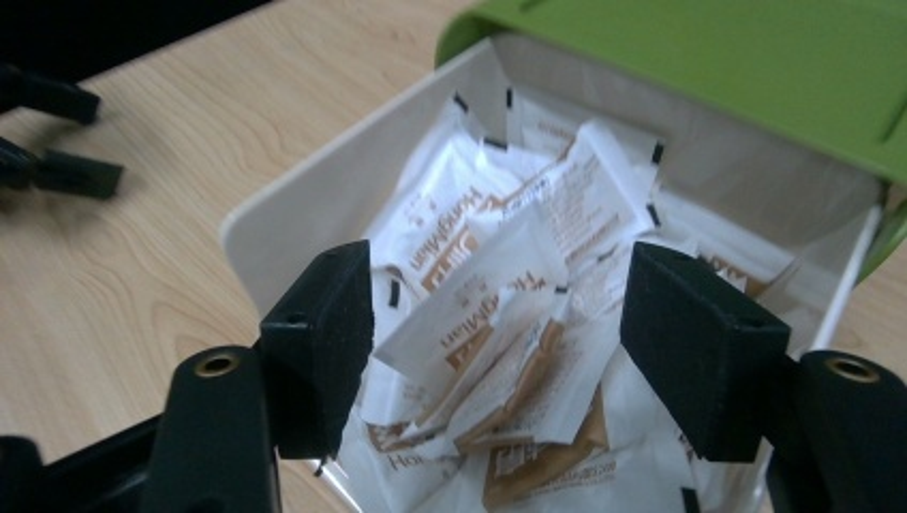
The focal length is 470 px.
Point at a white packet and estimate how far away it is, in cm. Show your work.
Location: (514, 261)
Edge pixels: (403, 373), (551, 237)
Span in pixels = √((551 - 403)² + (373 - 237)²) = 201 px
Physical span ≈ 6.8 cm
Distance = focal length × physical span / span in pixels = 470 × 6.8 / 201 = 15.9 cm
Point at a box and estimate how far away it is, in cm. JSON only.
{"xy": [798, 199], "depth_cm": 14.0}
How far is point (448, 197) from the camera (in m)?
0.17
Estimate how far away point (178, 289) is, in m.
0.25
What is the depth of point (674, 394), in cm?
8.2
